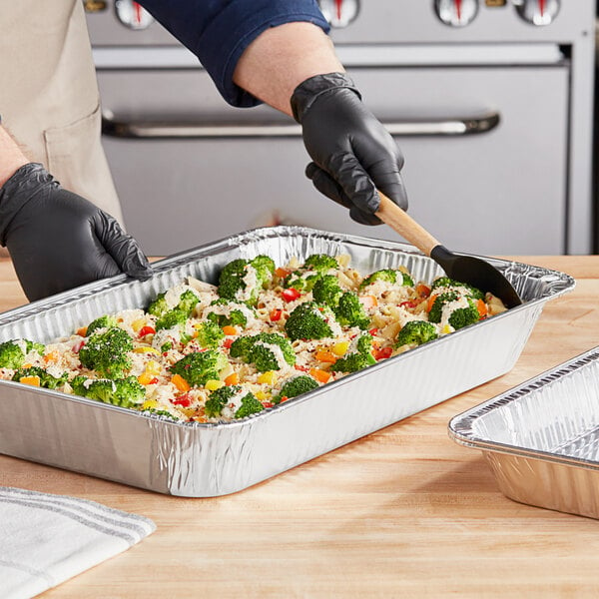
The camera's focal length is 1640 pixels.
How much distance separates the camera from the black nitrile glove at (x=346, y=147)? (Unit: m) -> 1.79 metres
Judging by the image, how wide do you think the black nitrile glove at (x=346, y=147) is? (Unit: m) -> 0.10 metres
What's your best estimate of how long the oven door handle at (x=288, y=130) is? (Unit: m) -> 0.63 metres
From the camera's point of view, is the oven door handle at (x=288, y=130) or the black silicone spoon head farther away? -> the oven door handle
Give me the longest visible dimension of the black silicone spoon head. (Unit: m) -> 0.10 metres
